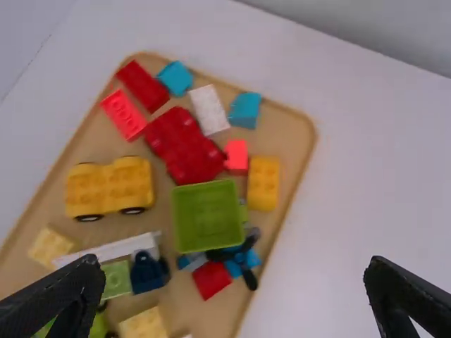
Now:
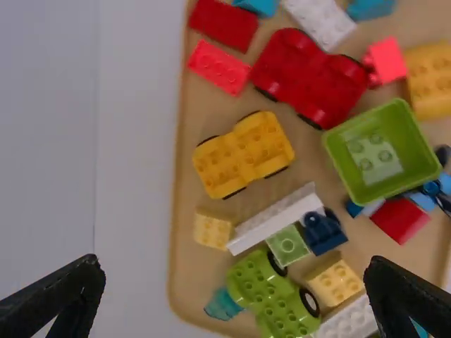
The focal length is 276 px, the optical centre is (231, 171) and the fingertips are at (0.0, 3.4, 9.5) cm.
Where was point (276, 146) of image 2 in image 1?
[140, 188]
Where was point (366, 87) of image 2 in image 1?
[221, 169]
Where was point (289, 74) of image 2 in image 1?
[173, 140]
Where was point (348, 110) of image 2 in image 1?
[202, 180]
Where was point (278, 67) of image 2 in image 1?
[166, 131]
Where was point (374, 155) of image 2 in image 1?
[210, 220]
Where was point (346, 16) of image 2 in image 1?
[226, 118]
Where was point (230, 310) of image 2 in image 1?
out of view
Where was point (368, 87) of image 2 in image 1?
[223, 170]
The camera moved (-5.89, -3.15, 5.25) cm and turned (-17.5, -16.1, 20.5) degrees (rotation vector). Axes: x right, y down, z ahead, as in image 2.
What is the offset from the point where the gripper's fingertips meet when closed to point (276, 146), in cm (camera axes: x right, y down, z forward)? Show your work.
In image 1: (140, 188)
Lens distortion: small
Without the rotation = (140, 188) rotated by (17.5, 16.1, -20.5) degrees = (215, 121)
Parallax in x = 215 - 276 = -61 px
Pixels from centre = 215 - 231 = -16 px
Depth = (focal length * move right - pixels from centre * move ahead) / parallax = (276 * (-5.89) - (-16) * 5.25) / (-61) = (-1625.64 - (-84)) / (-61) = -1541.64 / (-61) = 25.3 cm
Right of the camera = (x - centre x) * depth / focal length = (276 - 231) * 25.3 / 276 = 4.1 cm
Down from the camera = (y - centre y) * depth / focal length = (146 - 171) * 25.3 / 276 = -2.3 cm
From the fingertips = (right, down, depth) - fingertips = (4.1, -2.3, 25.3) - (0.0, 3.4, 9.5) = (4.1, -5.7, 15.8) cm
Would closing now pinch that exact spot? no
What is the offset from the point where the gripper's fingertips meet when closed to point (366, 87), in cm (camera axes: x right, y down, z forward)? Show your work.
In image 1: (221, 169)
Lens distortion: small
Without the rotation = (221, 169) rotated by (17.5, 16.1, -20.5) degrees = (284, 71)
Parallax in x = 284 - 366 = -82 px
Pixels from centre = 284 - 231 = 53 px
Depth = (focal length * move right - pixels from centre * move ahead) / parallax = (276 * (-5.89) - 53 * 5.25) / (-82) = (-1625.64 - 278.25) / (-82) = -1903.89 / (-82) = 23.2 cm
Right of the camera = (x - centre x) * depth / focal length = (366 - 231) * 23.2 / 276 = 11.3 cm
Down from the camera = (y - centre y) * depth / focal length = (87 - 171) * 23.2 / 276 = -7.1 cm
From the fingertips = (right, down, depth) - fingertips = (11.3, -7.1, 23.2) - (0.0, 3.4, 9.5) = (11.3, -10.5, 13.7) cm
Would closing now pinch that exact spot? no
